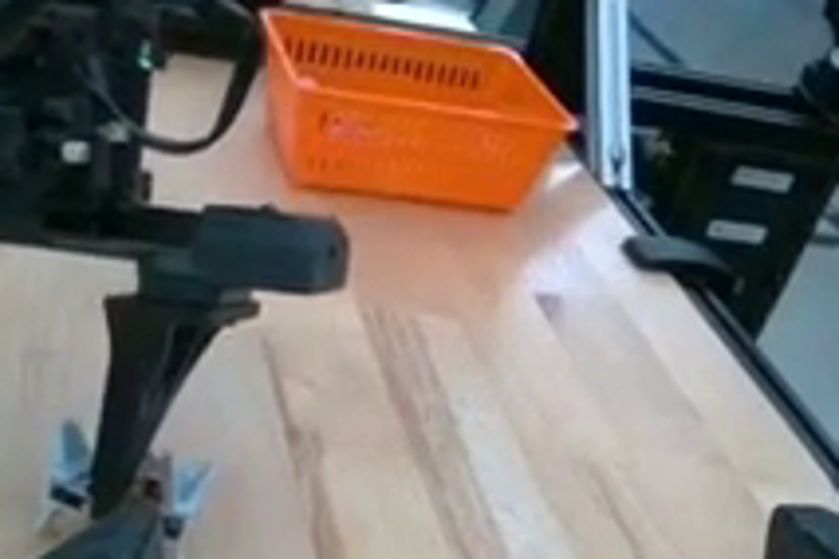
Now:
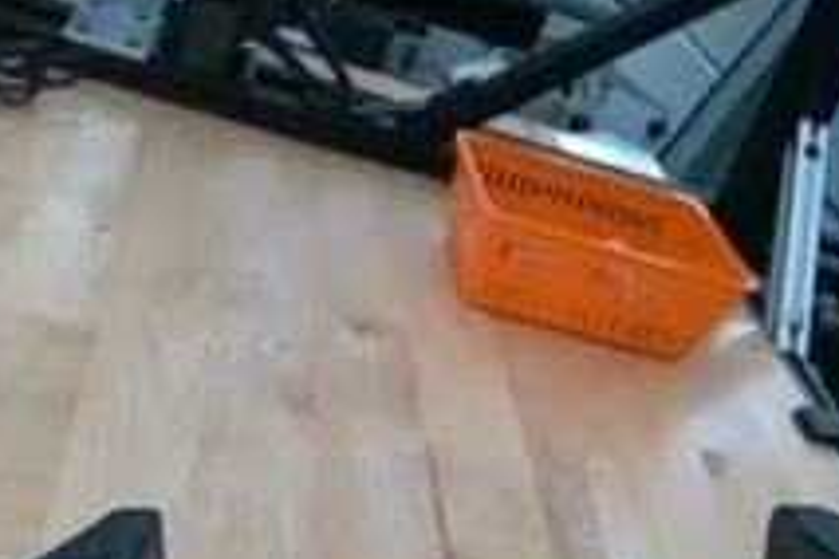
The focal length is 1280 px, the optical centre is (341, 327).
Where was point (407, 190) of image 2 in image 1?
[216, 78]
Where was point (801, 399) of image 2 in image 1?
[629, 230]
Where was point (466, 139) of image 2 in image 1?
[271, 18]
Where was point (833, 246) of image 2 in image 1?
[645, 76]
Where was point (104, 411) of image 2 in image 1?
out of view
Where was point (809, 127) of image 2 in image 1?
out of view
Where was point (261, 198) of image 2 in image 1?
hidden
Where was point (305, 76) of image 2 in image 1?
out of view
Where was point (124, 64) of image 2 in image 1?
out of view
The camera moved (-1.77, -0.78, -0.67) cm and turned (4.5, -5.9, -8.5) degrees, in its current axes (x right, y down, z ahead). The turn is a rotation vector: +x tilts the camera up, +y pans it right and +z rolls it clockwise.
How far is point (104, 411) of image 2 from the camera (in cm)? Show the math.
Match in image 1: out of view, so can't triangulate
Estimated depth ≈ 47.9 cm
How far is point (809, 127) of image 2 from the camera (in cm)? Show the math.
Match in image 1: out of view, so can't triangulate
Estimated depth ≈ 79.2 cm
